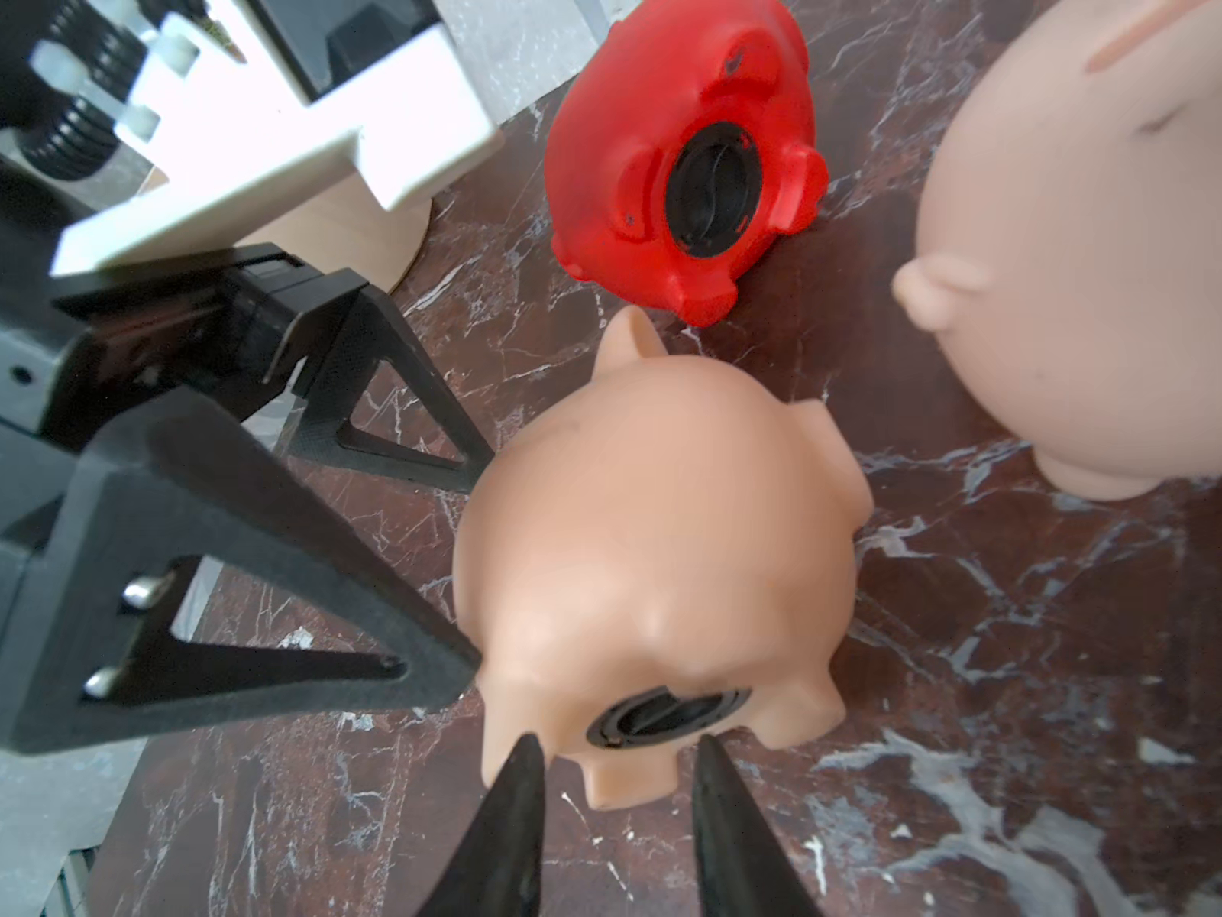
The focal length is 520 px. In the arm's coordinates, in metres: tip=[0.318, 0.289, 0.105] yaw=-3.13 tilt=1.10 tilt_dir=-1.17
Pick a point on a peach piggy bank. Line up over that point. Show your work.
Peach piggy bank: at (658, 516)
Going straight down, the gripper lands at: (797, 764)
Gap right in the image ≈ 0.010 m (measured in the arm's xy plane; from this camera angle, the point appears left of the landing spot)
Gap up in the image ≈ 0.043 m
Image right, in the arm's axes = (cos(yaw), sin(yaw)) = (cos(-3.13), sin(-3.13)) = (-1.000, -0.012)
Image up, in the arm's axes = (-sin(yaw), cos(yaw)) = (0.012, -1.000)
Move = gap right × image right + gap up × image up = 0.010 × (-1.000, -0.012) + 0.043 × (0.012, -1.000) = (-0.009, -0.043) m
New position = tip + move = (0.318, 0.289) + (-0.009, -0.043) = (0.309, 0.246) m
Distance to move = √((-0.009)² + (-0.043)²) = 0.044 m
Already lined up (within 0.02 m)? 0.044 ≥ 0.02, so no
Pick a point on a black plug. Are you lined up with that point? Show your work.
Black plug: at (670, 711)
Going straight down, the gripper lands at: (797, 764)
Gap right in the image ≈ -0.005 m
Gap up in the image ≈ 0.009 m
Image right, in the arm's axes = (cos(yaw), sin(yaw)) = (cos(-3.13), sin(-3.13)) = (-1.000, -0.012)
Image up, in the arm's axes = (-sin(yaw), cos(yaw)) = (0.012, -1.000)
Move = gap right × image right + gap up × image up = -0.005 × (-1.000, -0.012) + 0.009 × (0.012, -1.000) = (0.005, -0.009) m
New position = tip + move = (0.318, 0.289) + (0.005, -0.009) = (0.323, 0.280) m
Distance to move = √(0.005² + (-0.009)²) = 0.010 m
Lined up (within 0.02 m)? 0.010 < 0.02, so yes
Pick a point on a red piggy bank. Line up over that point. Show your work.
Red piggy bank: at (689, 159)
Going straight down, the gripper lands at: (797, 764)
Gap right in the image ≈ 0.017 m (measured in the arm's xy plane; from this camera angle, the point appears left of the landing spot)
Gap up in the image ≈ 0.180 m
Image right, in the arm's axes = (cos(yaw), sin(yaw)) = (cos(-3.13), sin(-3.13)) = (-1.000, -0.012)
Image up, in the arm's axes = (-sin(yaw), cos(yaw)) = (0.012, -1.000)
Move = gap right × image right + gap up × image up = 0.017 × (-1.000, -0.012) + 0.180 × (0.012, -1.000) = (-0.015, -0.180) m
New position = tip + move = (0.318, 0.289) + (-0.015, -0.180) = (0.303, 0.109) m
Distance to move = √((-0.015)² + (-0.180)²) = 0.181 m
Already lined up (within 0.02 m)? 0.181 ≥ 0.02, so no
